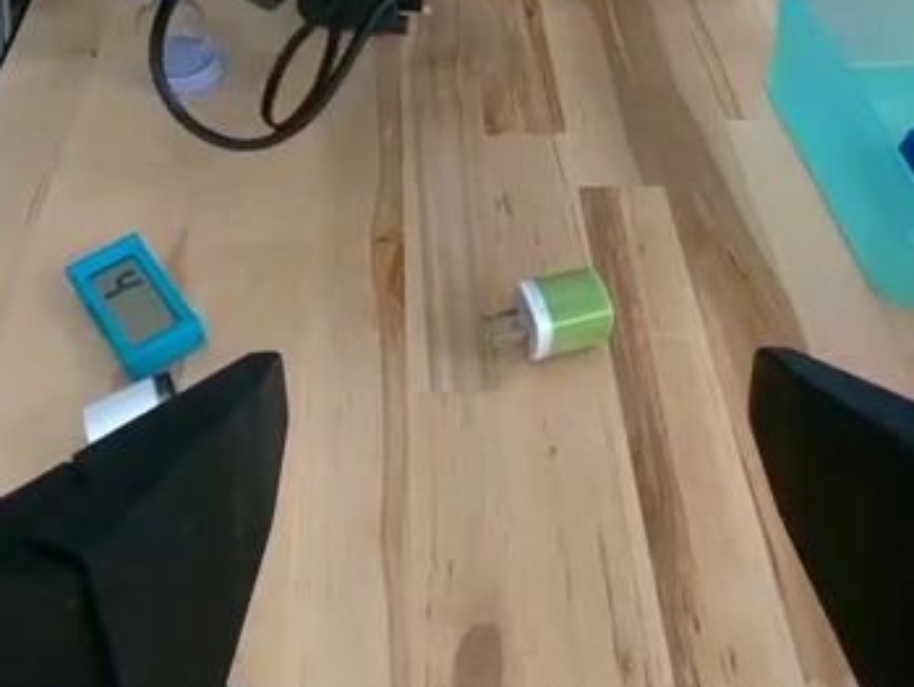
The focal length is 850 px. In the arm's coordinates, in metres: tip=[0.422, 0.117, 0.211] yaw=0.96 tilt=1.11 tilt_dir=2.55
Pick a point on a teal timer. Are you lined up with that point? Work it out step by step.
Teal timer: at (134, 309)
Where the gripper would land, going straight down: below the image
Gap right in the image ≈ -0.156 m
Gap up in the image ≈ 0.162 m
Image right, in the arm's axes = (cos(yaw), sin(yaw)) = (cos(0.96), sin(0.96)) = (0.574, 0.819)
Image up, in the arm's axes = (-sin(yaw), cos(yaw)) = (-0.819, 0.574)
Move = gap right * image right + gap up * image up = -0.156 * (0.574, 0.819) + 0.162 * (-0.819, 0.574) = (-0.222, -0.035) m
New position = tip + move = (0.422, 0.117) + (-0.222, -0.035) = (0.200, 0.082) m
Distance to move = sqrt((-0.222)^2 + (-0.035)^2) = 0.225 m
Lined up (within 0.02 m)? 0.225 >= 0.02, so no
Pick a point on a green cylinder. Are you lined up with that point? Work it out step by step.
Green cylinder: at (567, 312)
Where the gripper would land, going straight down: below the image
Gap right in the image ≈ 0.028 m
Gap up in the image ≈ 0.154 m
Image right, in the arm's axes = (cos(yaw), sin(yaw)) = (cos(0.96), sin(0.96)) = (0.574, 0.819)
Image up, in the arm's axes = (-sin(yaw), cos(yaw)) = (-0.819, 0.574)
Move = gap right * image right + gap up * image up = 0.028 * (0.574, 0.819) + 0.154 * (-0.819, 0.574) = (-0.110, 0.111) m
New position = tip + move = (0.422, 0.117) + (-0.110, 0.111) = (0.312, 0.228) m
Distance to move = sqrt((-0.110)^2 + 0.111^2) = 0.156 m
Lined up (within 0.02 m)? 0.156 >= 0.02, so no
